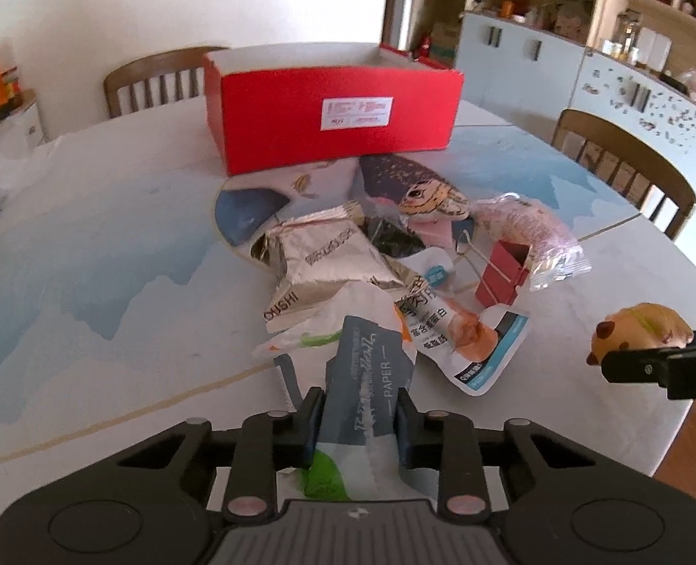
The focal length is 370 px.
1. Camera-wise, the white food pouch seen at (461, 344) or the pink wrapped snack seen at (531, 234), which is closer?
The white food pouch
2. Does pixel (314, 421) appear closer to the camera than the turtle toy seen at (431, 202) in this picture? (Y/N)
Y
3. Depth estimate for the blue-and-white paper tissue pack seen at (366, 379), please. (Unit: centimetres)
12.3 centimetres
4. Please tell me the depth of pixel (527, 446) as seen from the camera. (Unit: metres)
0.074 metres
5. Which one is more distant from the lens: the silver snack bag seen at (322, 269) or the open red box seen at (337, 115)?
The open red box
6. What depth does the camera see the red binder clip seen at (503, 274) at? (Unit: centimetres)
22.7 centimetres
